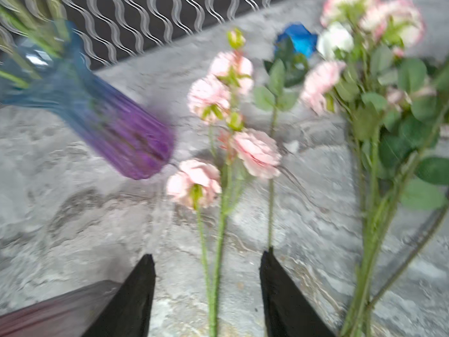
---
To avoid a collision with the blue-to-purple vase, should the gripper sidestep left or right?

Right

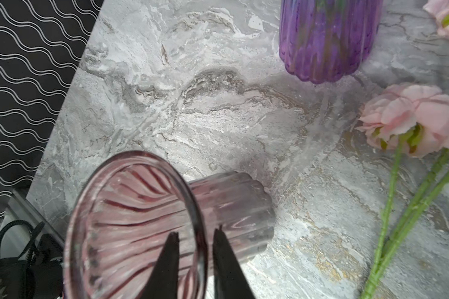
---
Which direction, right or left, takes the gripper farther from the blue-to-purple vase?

Left

